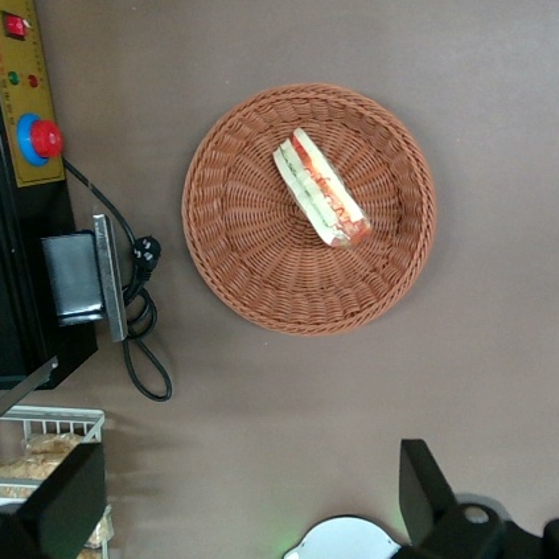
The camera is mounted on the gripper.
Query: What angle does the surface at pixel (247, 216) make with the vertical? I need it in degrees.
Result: 87
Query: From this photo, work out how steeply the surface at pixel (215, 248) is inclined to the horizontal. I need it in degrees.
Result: 48
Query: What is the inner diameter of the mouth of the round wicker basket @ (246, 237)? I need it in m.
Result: 0.27
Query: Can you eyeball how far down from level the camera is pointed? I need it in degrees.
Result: 74
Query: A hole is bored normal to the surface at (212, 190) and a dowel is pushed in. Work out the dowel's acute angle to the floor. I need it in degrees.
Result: 43
